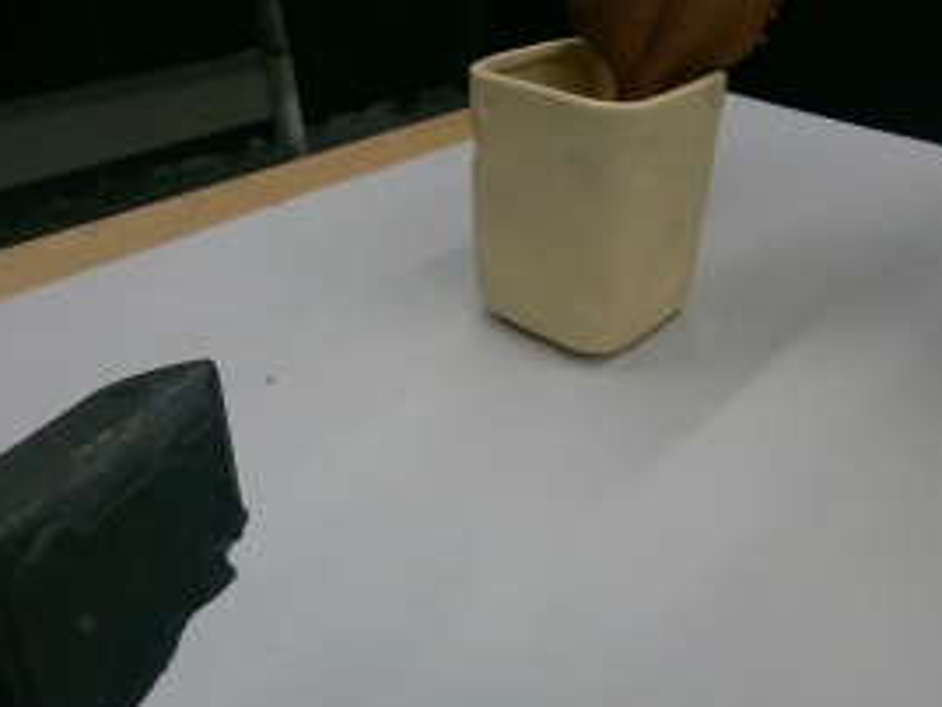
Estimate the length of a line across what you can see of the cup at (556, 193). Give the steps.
True size ~ 9.7 cm
Edge pixels: (474, 180), (702, 216)
Size in pixels = sqrt((702 - 474)**2 + (216 - 180)**2) = 231 px
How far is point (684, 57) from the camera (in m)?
0.29
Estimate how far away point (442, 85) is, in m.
2.47
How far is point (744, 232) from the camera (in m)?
0.44
